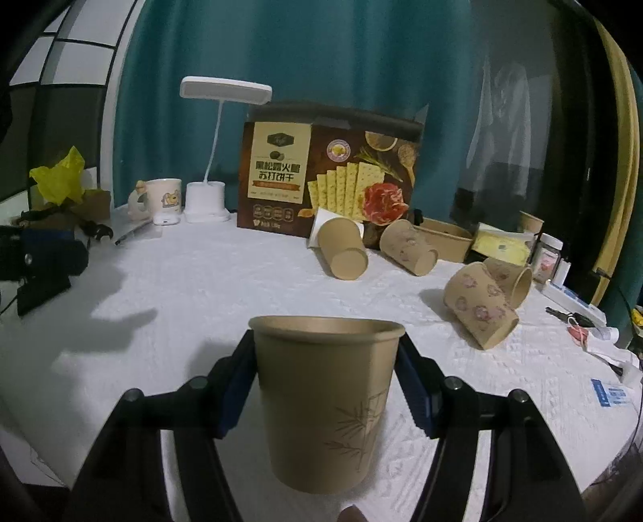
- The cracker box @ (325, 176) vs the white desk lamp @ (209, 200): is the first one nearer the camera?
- yes
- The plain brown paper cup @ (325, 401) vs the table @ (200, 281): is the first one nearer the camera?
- yes
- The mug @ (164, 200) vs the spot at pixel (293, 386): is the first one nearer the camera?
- no
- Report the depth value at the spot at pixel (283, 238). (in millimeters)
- approx. 451 millimeters
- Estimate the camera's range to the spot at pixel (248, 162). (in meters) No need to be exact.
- approx. 0.42 meters
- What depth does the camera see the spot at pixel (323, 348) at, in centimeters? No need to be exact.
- approx. 8 centimeters
